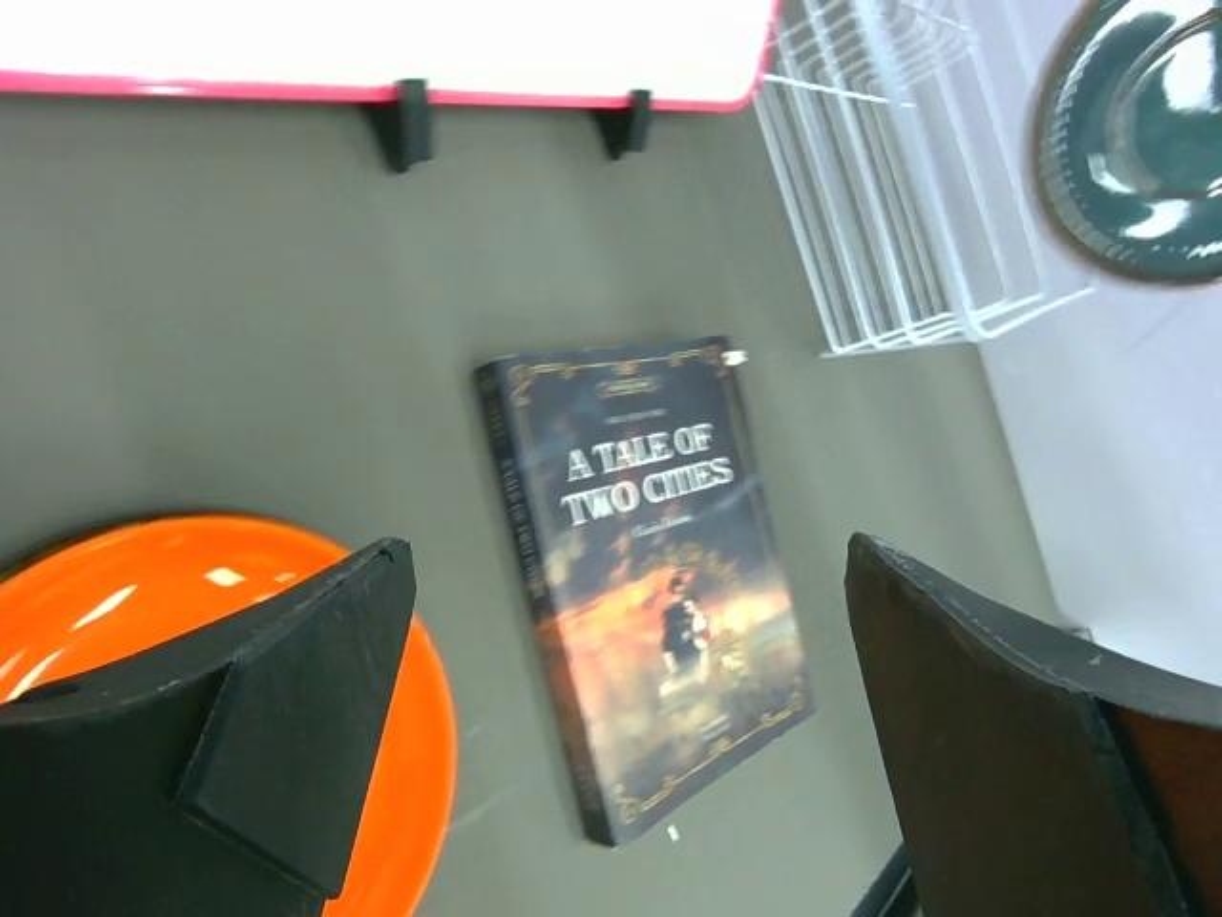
**Before I go further, how long is the book, in m? Format: JSON**
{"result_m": 0.207}

**nearer the camera? the teal plate at 1131,119 or the orange plate at 128,587
Format: JSON**
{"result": "orange plate"}

**i need the depth for the book
[m] Format: JSON**
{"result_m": 0.346}

